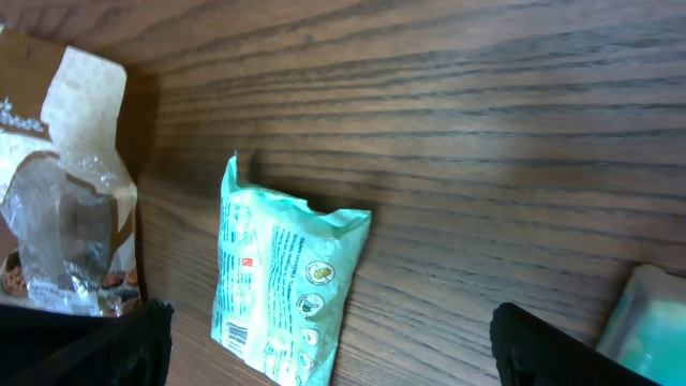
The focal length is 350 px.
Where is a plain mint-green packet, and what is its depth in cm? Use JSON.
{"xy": [289, 246], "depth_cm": 14.9}
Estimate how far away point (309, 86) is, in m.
0.164
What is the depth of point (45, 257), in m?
0.232
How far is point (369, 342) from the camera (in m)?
0.179
